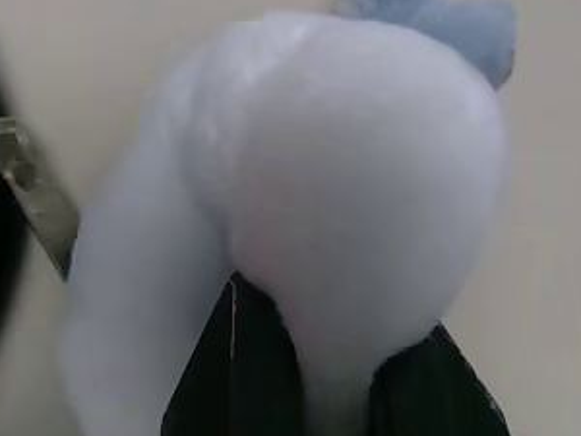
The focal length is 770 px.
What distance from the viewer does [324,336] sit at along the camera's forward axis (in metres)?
0.108

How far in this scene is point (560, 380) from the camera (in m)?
0.155

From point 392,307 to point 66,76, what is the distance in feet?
0.223

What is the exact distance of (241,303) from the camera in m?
0.109

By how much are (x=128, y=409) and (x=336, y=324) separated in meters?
0.038

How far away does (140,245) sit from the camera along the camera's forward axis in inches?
4.71

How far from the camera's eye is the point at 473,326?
0.151 meters

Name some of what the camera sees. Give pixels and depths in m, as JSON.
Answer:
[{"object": "white fuzzy blob", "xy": [359, 144], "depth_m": 0.109}]

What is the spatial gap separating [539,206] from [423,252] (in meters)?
0.062

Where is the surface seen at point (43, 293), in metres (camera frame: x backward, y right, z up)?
(-0.128, -0.042, -0.013)

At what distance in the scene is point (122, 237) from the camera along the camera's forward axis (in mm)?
121

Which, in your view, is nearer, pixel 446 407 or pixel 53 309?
pixel 446 407

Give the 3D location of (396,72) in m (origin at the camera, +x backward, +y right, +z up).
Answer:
(-0.111, 0.015, 0.021)

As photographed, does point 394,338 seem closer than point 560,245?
Yes

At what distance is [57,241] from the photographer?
0.415 ft

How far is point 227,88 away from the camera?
117mm

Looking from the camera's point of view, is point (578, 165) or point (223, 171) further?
point (578, 165)
